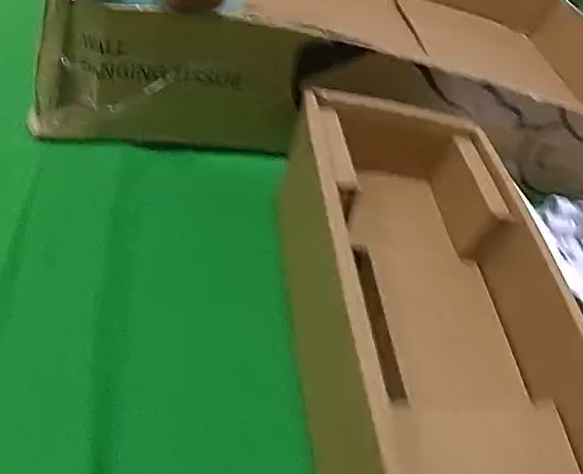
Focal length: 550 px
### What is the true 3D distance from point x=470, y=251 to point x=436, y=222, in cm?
1.9 centimetres

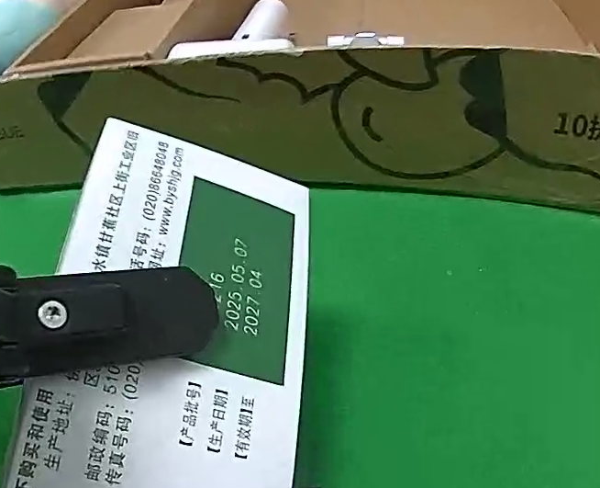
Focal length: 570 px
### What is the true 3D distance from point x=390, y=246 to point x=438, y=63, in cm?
7.9 centimetres

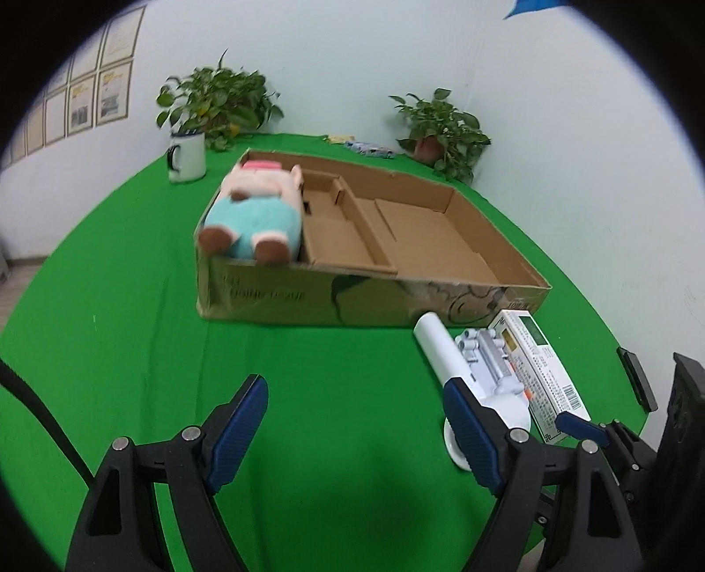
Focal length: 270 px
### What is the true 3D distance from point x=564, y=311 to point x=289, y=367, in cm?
55.4 centimetres

